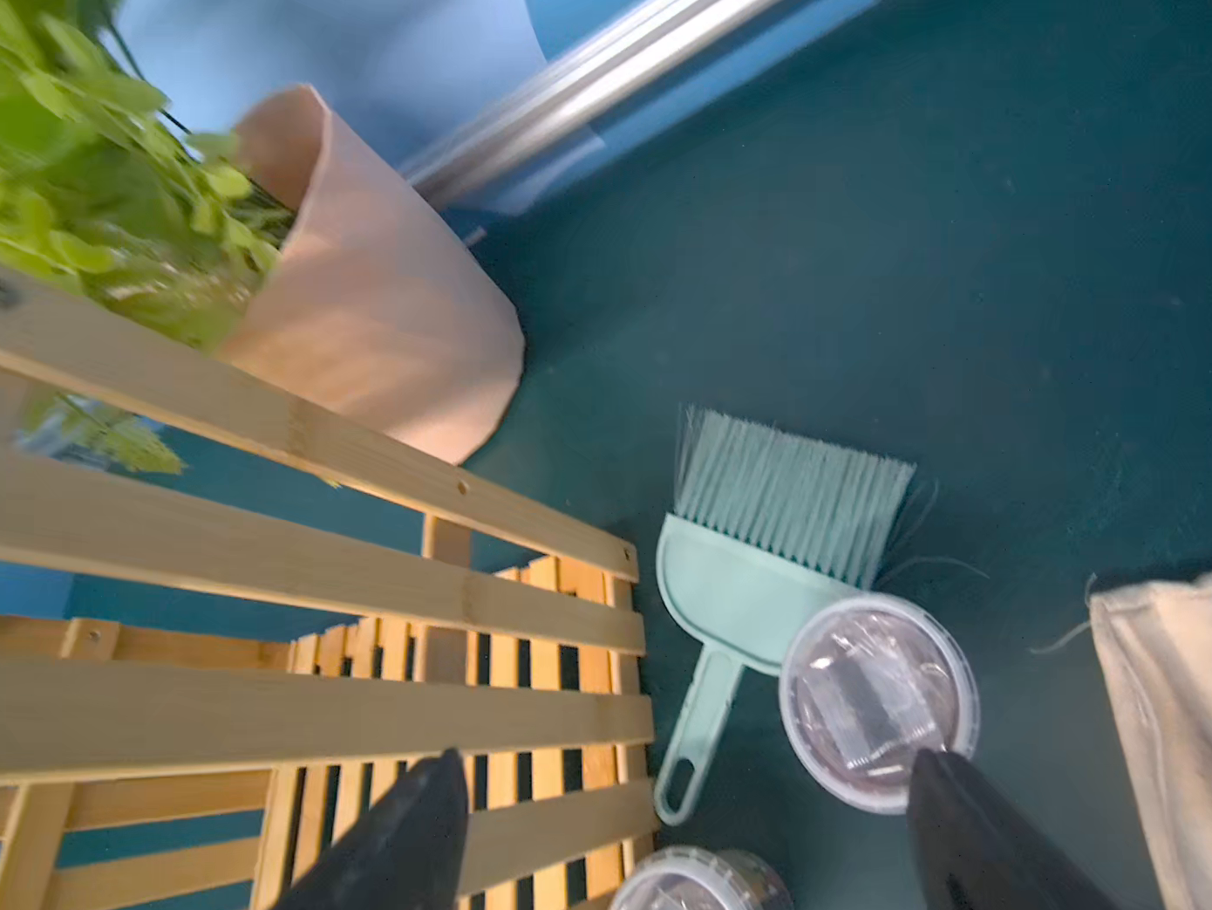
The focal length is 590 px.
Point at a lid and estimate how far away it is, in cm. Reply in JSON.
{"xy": [876, 675], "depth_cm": 21.8}
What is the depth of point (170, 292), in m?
0.241
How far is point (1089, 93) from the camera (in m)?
0.322
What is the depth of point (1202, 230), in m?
0.275
